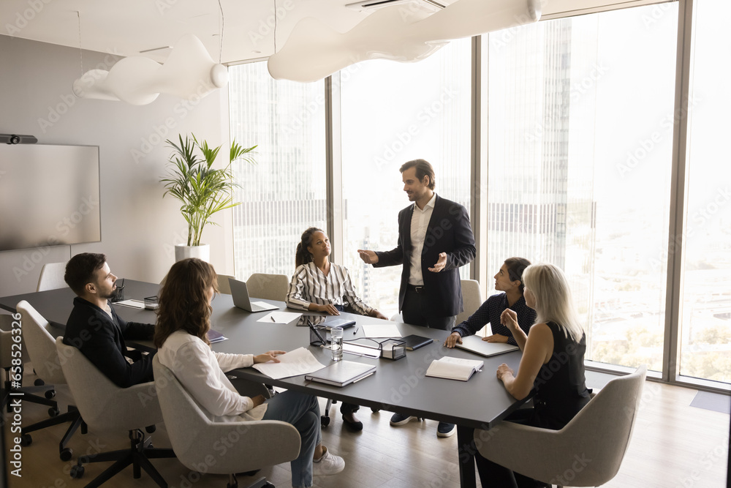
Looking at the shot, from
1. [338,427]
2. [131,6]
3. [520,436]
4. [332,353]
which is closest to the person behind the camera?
[520,436]

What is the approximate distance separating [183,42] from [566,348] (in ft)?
8.71

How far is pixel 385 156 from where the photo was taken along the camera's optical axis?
5898 mm

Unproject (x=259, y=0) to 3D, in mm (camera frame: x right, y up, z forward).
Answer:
(-823, 1883, 4359)

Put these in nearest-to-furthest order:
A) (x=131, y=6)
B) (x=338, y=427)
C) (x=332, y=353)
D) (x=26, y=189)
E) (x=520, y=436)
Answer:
(x=520, y=436) < (x=332, y=353) < (x=338, y=427) < (x=131, y=6) < (x=26, y=189)

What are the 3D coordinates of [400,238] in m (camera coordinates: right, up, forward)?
(0.25, 0.04, 4.10)

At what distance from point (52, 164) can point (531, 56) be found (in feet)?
15.7

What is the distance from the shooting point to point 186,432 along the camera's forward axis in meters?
2.30

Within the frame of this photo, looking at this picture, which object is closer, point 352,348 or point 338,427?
point 352,348

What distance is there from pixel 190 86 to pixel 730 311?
415cm

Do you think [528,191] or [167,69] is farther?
[528,191]

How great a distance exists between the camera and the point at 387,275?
604 centimetres

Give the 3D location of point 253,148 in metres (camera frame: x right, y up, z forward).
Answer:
(-1.29, 1.10, 6.45)

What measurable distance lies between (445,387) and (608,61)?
134 inches

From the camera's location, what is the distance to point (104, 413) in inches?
109

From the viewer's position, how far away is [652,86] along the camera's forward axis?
443cm

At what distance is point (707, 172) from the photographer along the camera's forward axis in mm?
4285

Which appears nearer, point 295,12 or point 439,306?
point 439,306

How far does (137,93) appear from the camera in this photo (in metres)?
3.72

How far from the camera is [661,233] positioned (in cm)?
449

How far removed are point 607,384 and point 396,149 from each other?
402 cm

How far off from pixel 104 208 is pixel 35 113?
117 centimetres

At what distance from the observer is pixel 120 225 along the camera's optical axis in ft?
21.0
